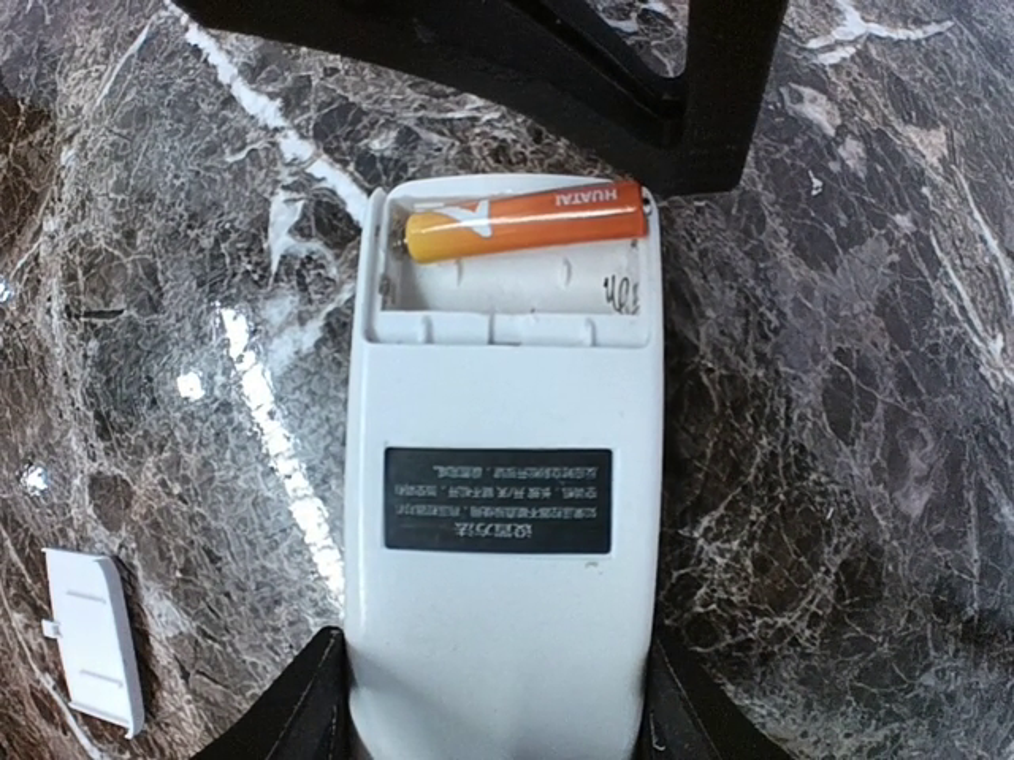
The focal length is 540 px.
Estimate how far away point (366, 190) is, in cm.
11.4
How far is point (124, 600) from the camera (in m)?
0.109
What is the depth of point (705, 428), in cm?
10.0
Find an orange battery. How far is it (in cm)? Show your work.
Pixel: (590, 212)
Edge pixels: (406, 236), (642, 207)
Span in pixels = √((642 - 406)² + (236 - 207)²) = 238 px
Real span ≈ 4.1 cm
Depth = focal length · real span / span in pixels = 540 · 4.1 / 238 = 9.3 cm
